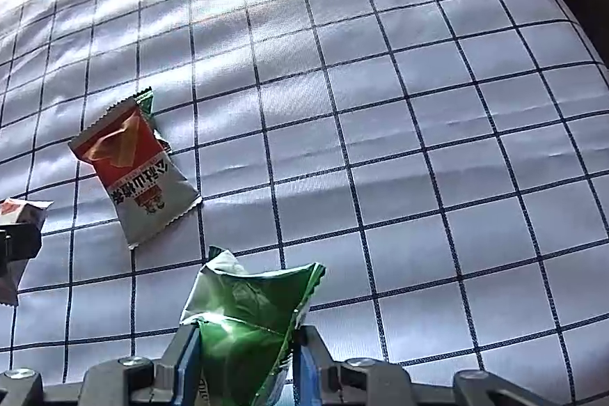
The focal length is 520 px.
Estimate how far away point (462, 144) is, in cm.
25.0
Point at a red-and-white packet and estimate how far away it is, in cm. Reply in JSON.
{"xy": [148, 192], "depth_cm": 28.0}
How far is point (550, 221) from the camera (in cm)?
22.0
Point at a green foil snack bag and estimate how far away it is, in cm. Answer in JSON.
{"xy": [245, 317], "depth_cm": 14.3}
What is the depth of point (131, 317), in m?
0.262
